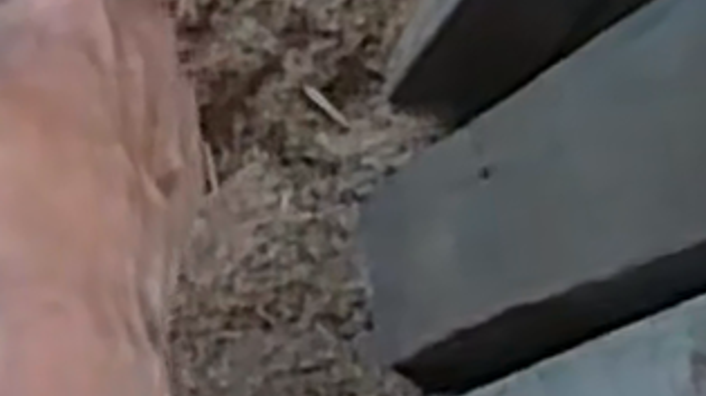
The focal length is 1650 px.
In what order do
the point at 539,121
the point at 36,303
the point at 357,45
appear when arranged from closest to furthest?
the point at 36,303 < the point at 539,121 < the point at 357,45

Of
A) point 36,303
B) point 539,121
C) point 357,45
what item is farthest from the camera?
point 357,45

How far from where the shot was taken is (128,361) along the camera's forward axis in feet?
1.166

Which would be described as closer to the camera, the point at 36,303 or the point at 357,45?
the point at 36,303

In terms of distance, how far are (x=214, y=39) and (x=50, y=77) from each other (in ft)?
2.649

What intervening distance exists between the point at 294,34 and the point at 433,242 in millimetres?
239

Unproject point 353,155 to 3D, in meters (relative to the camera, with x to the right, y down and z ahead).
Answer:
(0.000, -0.029, 1.116)

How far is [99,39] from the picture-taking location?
376 millimetres

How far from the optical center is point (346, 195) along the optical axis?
1.108 metres

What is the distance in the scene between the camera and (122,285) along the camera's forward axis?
14.10 inches

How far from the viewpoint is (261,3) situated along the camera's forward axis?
3.773 feet

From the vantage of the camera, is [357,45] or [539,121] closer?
[539,121]

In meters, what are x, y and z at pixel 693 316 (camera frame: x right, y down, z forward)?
(0.131, 0.046, 0.638)

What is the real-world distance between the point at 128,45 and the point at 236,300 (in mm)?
737

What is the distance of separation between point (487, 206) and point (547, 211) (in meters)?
0.080

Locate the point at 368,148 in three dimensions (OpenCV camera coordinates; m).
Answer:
(0.011, -0.033, 1.112)

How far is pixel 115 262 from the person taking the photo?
14.09 inches

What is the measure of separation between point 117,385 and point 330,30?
79.3 cm

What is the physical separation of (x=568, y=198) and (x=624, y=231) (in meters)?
0.066

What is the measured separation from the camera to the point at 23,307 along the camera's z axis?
34.1 centimetres

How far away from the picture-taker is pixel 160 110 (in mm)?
390

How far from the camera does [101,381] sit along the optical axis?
0.346 metres
